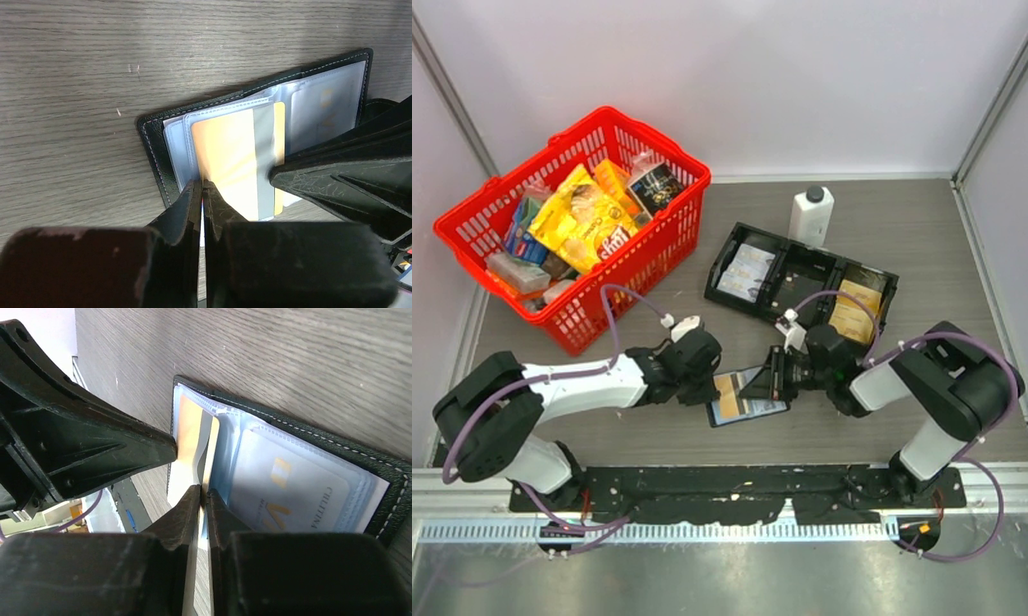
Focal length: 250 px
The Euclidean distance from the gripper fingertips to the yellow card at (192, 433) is 4 cm.
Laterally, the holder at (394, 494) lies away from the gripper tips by 6 cm to the right.
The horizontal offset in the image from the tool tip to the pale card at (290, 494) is 4 cm to the right.
